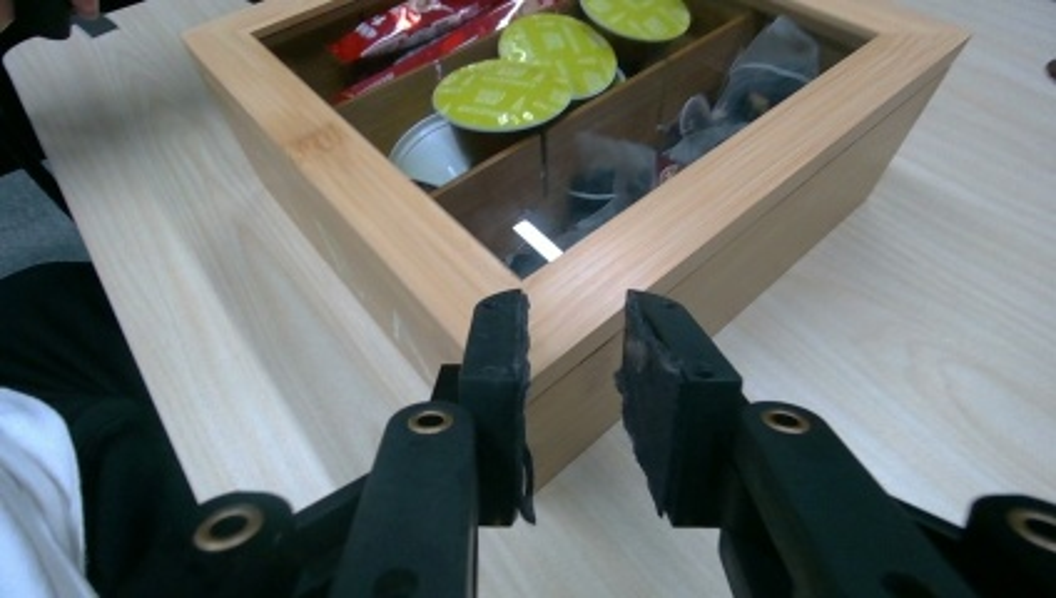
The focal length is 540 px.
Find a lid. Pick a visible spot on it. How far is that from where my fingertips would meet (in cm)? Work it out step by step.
Where the fingertips would meet: pixel (569, 330), depth: about 11.2 cm
Lid: pixel (499, 95), depth: about 20.3 cm
Forward = object depth - fingertip depth = 20.3 - 11.2 = 9.1 cm
Right of the fingertips: about -1.9 cm
Down from the fingertips: about -8.3 cm
Total distance = sqrt(forward^2 + right^2 + down^2) = sqrt(9.1^2 + (-1.9)^2 + (-8.3)^2) = 12.5 cm
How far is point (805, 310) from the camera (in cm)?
23.8
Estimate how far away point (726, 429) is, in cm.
7.3
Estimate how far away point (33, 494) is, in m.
0.22
